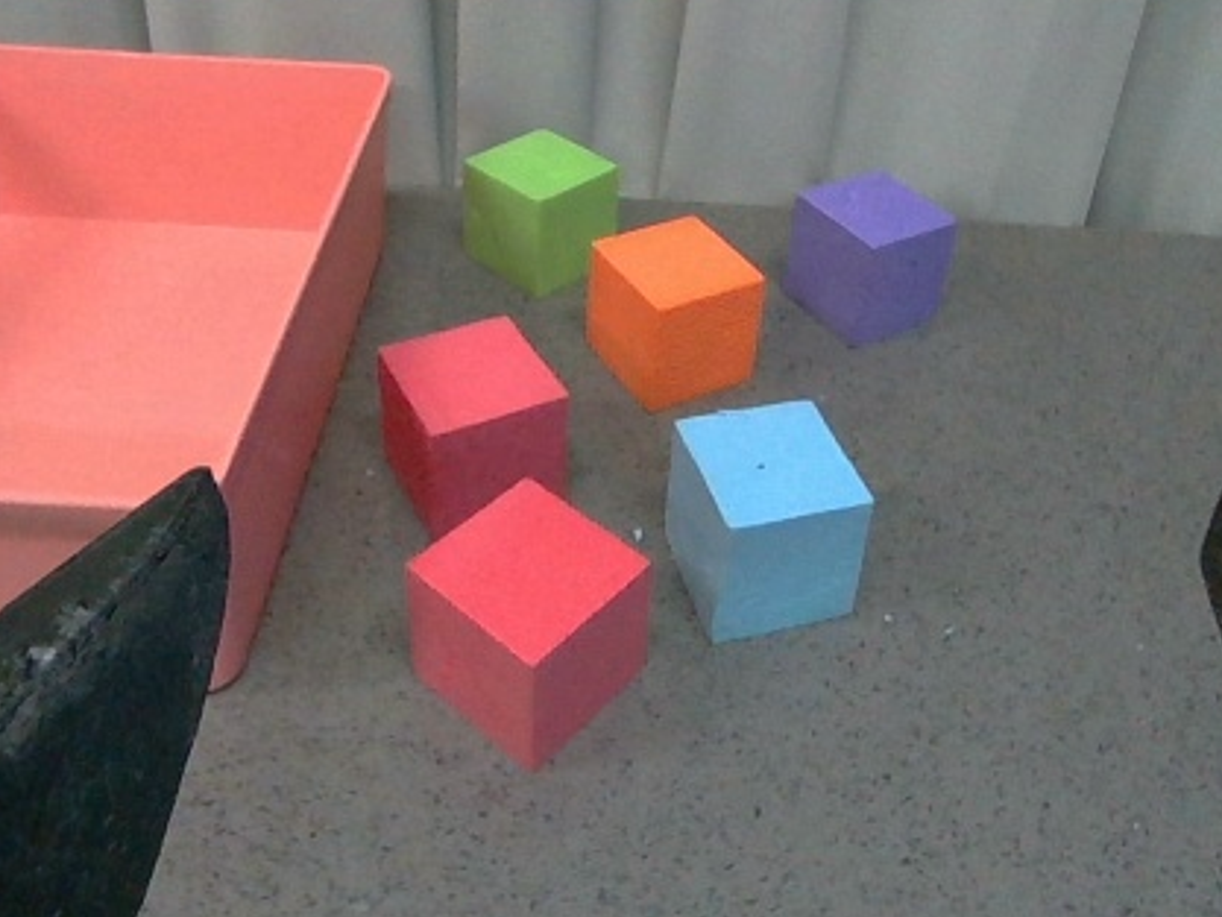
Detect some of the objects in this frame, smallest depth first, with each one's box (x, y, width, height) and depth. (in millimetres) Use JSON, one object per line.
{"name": "pink cube", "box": [407, 480, 244, 291], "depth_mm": 370}
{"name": "light blue cube", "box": [665, 401, 208, 241], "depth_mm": 408}
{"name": "pink cube", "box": [378, 316, 191, 223], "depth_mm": 451}
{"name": "orange cube", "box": [586, 217, 179, 193], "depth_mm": 523}
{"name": "purple cube", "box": [785, 173, 170, 173], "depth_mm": 575}
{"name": "green cube", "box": [463, 129, 155, 167], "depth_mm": 596}

